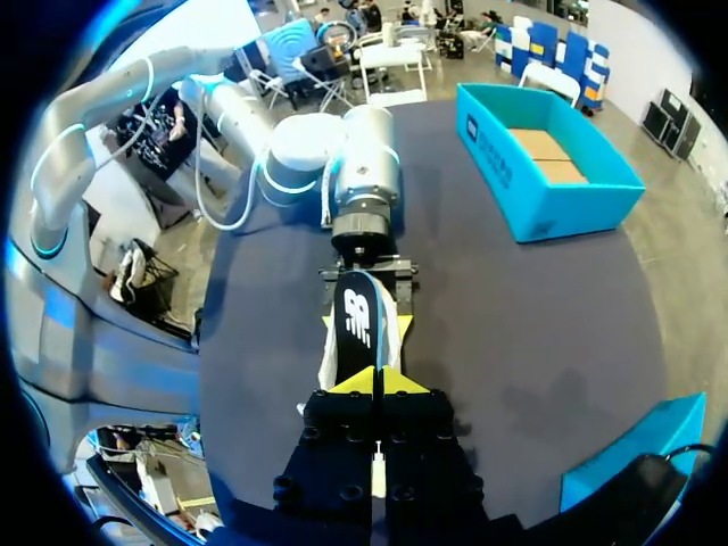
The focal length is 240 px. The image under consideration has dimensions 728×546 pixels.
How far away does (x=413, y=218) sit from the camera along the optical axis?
418mm

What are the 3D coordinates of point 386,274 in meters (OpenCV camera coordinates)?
(0.008, -0.007, 0.308)

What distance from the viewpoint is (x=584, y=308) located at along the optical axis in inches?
11.50

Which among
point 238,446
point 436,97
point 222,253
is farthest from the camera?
point 436,97

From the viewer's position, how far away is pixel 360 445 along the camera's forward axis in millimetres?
64

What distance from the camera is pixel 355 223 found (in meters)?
0.256

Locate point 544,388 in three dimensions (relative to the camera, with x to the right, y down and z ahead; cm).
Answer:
(24.0, 15.9, 26.3)

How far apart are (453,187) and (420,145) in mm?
167

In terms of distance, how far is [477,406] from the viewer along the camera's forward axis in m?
0.276

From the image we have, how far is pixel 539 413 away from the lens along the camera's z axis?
0.816 ft

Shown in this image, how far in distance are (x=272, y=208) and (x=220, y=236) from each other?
6.56 inches

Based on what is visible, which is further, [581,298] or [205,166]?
[205,166]

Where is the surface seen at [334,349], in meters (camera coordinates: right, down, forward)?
(-0.049, 0.076, 0.250)

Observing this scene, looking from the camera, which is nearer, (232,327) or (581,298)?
(581,298)

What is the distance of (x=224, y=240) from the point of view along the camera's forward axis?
49.5 cm

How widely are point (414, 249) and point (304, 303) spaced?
20.4 cm

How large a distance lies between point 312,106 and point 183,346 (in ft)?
10.480

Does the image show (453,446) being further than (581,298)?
No

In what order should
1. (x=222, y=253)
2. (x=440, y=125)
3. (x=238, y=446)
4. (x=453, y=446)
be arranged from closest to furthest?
(x=453, y=446), (x=238, y=446), (x=222, y=253), (x=440, y=125)

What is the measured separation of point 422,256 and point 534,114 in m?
0.541

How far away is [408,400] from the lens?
85 millimetres

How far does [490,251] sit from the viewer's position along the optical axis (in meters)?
0.365

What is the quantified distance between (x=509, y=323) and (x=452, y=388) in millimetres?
126
